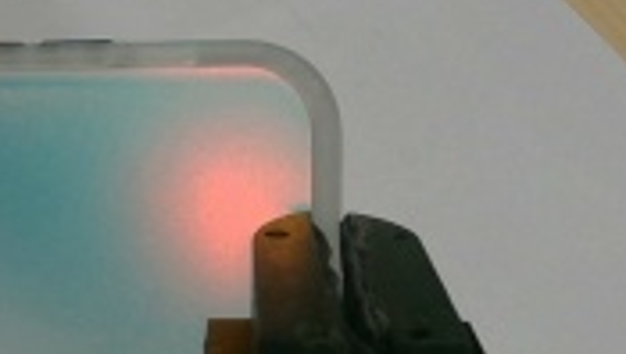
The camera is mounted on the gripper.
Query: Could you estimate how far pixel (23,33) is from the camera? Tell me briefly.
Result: Pixel (23,33) appears at a camera distance of 29 centimetres.
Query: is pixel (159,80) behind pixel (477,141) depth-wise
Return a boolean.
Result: False
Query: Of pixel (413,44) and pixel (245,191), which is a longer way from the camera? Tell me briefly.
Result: Of pixel (413,44) and pixel (245,191), the one with the larger depth is pixel (413,44).
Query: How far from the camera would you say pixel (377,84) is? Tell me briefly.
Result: Pixel (377,84) is at a depth of 33 centimetres.
